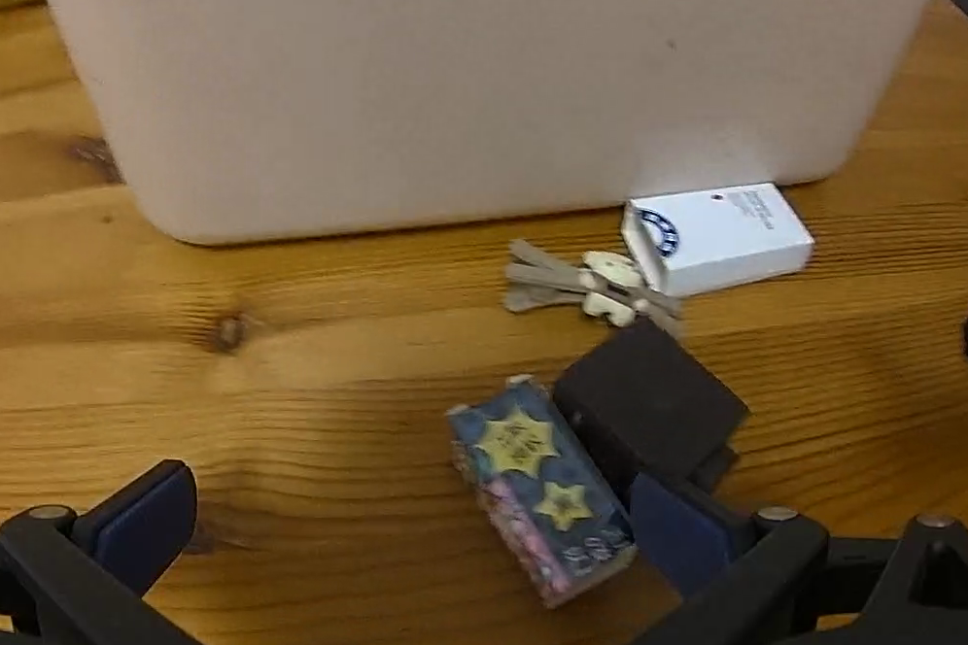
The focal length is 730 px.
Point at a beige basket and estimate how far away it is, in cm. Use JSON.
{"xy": [474, 52], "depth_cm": 17.6}
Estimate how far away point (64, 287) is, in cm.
23.1
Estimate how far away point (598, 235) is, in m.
0.244
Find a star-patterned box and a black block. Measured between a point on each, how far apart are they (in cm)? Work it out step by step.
Star-patterned box: pixel (542, 490), depth: about 16.4 cm
Black block: pixel (649, 407), depth: about 16.6 cm
Gap across the image: about 3.2 cm
Depth gap = 16.6 - 16.4 = 0.2 cm
Distance = sqrt(gap across the image^2 + depth gap^2) = sqrt(3.2^2 + 0.2^2) = 3.2 cm
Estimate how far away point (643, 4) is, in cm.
16.8
